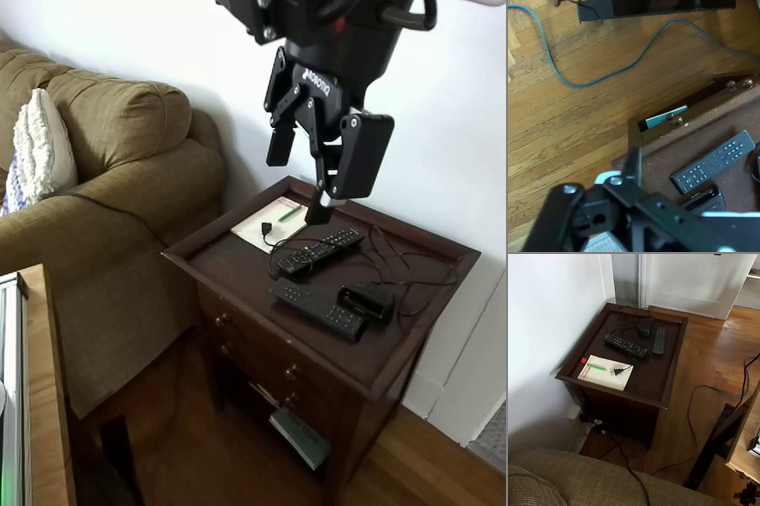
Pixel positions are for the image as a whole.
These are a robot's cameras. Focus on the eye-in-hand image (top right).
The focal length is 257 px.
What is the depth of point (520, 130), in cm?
113.3
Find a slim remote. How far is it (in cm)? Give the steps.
Pixel: (714, 161)
Opposite edges: (675, 186), (751, 139)
Apparent span = √((751 - 675)² + (186 - 139)²) = 89 px
True span ≈ 17.9 cm
Depth = focal length · true span / apparent span = 257 · 17.9 / 89 = 51.7 cm
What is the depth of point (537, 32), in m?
1.071
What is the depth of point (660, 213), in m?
0.087
